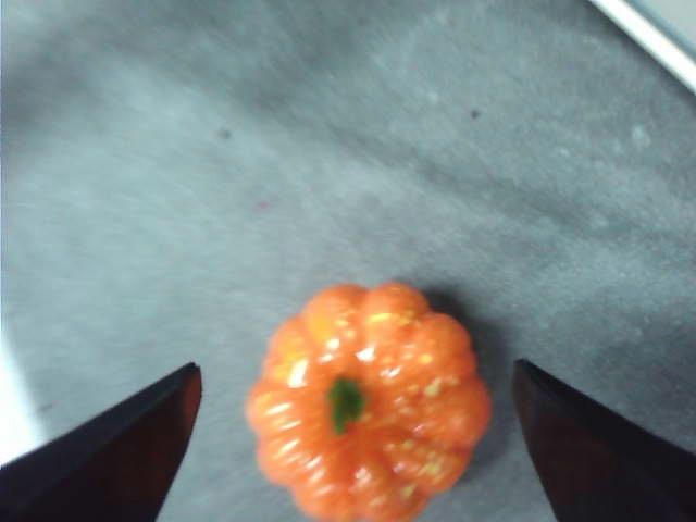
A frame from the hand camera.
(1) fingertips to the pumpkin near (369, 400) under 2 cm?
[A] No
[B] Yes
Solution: A
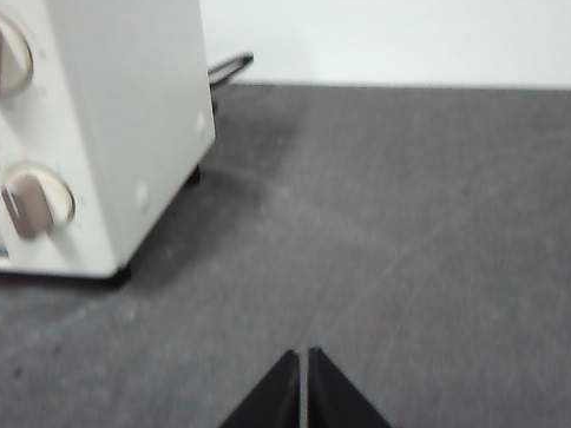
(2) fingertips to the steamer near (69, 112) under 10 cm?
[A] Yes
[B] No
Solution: B
